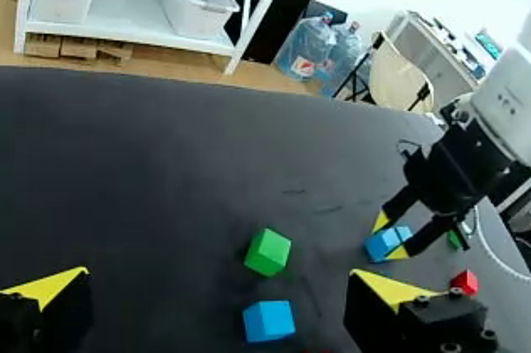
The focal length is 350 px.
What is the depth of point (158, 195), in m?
0.333
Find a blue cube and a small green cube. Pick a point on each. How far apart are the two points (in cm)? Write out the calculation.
Blue cube: pixel (266, 321), depth ≈ 25.5 cm
Small green cube: pixel (271, 247), depth ≈ 30.9 cm
Gap in the image plane ≈ 4.8 cm
Depth gap = 30.9 - 25.5 = 5.4 cm
Straight-line distance = √(gap in the image plane² + depth gap²) = √(4.8² + 5.4²) = 7.2 cm
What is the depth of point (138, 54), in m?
1.720
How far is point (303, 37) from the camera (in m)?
2.053
